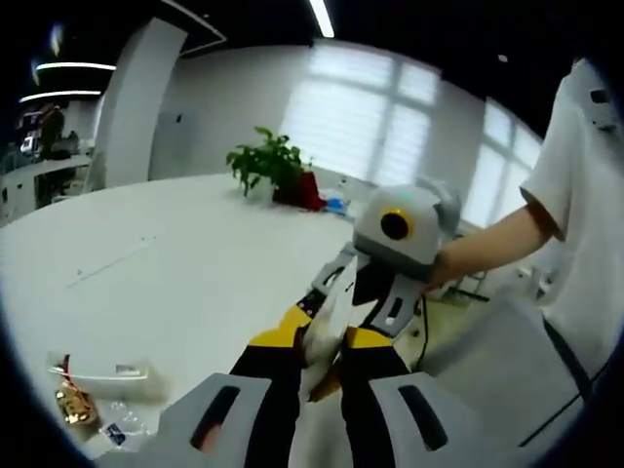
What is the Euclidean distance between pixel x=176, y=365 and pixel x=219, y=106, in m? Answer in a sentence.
The segment joining pixel x=176, y=365 and pixel x=219, y=106 has a length of 3.09 m.
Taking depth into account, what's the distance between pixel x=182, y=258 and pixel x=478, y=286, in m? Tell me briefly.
Straight-line distance, pixel x=182, y=258 to pixel x=478, y=286: 3.32 m.
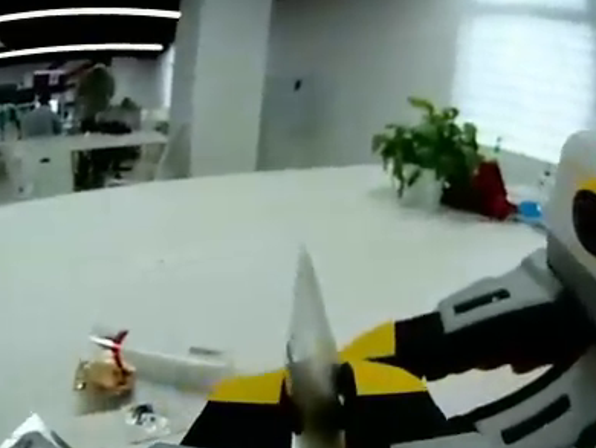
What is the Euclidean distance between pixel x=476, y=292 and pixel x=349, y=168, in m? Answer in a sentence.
The segment joining pixel x=476, y=292 and pixel x=349, y=168 has a length of 1.43 m.
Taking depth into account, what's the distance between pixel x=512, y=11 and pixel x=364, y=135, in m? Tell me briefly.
Straight-line distance, pixel x=512, y=11 to pixel x=364, y=135: 1.80 m.
